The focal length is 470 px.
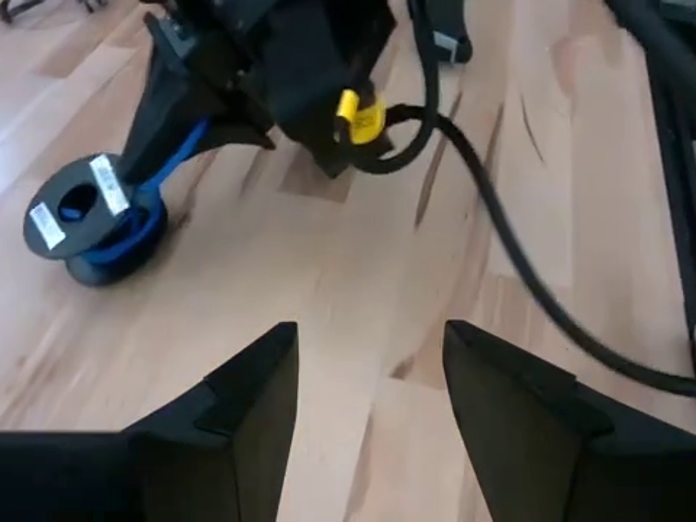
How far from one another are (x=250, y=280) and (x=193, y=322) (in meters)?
0.038

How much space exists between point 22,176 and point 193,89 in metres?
0.190

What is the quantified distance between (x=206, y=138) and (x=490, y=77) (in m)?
0.239

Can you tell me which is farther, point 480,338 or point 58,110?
point 58,110

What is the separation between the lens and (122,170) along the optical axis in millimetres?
233

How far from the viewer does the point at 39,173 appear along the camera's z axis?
31.5 cm

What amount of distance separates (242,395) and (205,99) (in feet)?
0.602

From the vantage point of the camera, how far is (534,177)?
306 millimetres

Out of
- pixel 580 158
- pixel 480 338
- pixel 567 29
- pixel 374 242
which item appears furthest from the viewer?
pixel 567 29

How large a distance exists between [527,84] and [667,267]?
0.568 feet

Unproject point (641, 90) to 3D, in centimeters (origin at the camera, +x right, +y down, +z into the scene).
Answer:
(21.5, -12.5, 35.7)

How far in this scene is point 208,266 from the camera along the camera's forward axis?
0.875ft

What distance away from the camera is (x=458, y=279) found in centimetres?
26.0

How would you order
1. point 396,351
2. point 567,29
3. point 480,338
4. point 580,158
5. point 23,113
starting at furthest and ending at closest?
1. point 567,29
2. point 23,113
3. point 580,158
4. point 396,351
5. point 480,338

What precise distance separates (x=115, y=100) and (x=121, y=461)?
1.298 ft

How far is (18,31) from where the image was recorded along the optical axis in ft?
1.408

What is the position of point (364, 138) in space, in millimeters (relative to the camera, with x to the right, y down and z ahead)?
(7, -52, 201)

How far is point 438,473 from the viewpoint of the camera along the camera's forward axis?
20.2 cm

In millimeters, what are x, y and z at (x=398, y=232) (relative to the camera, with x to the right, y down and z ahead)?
(29, -17, 280)

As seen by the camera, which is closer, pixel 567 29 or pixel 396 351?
pixel 396 351

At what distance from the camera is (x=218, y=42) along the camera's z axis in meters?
0.197

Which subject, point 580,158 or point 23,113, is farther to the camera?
point 23,113

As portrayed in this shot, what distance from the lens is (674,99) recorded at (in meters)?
0.350
